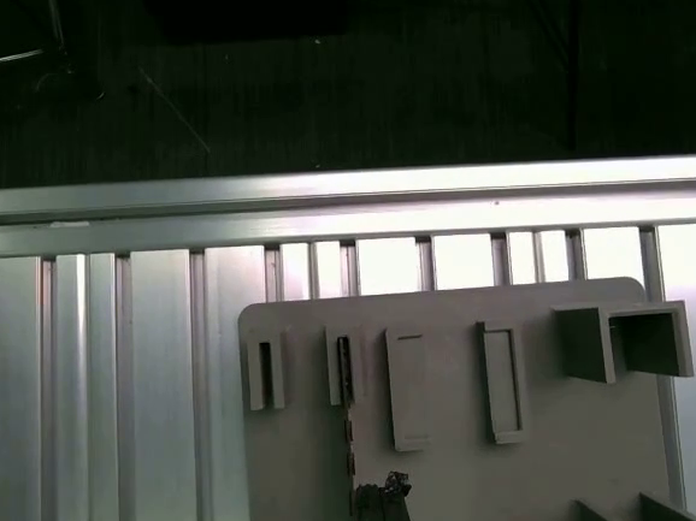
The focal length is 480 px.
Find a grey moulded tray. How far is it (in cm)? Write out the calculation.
Pixel: (507, 396)
Edges: (247, 454), (662, 425)
Apparent size = sqrt((662 - 247)**2 + (454 - 425)**2) = 416 px
Physical size ~ 20.9 cm
Distance from the camera = focal length * physical size / apparent size = 480 * 20.9 / 416 = 24.1 cm
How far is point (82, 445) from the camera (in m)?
0.241
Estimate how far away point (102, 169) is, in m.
1.065
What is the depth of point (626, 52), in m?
1.080
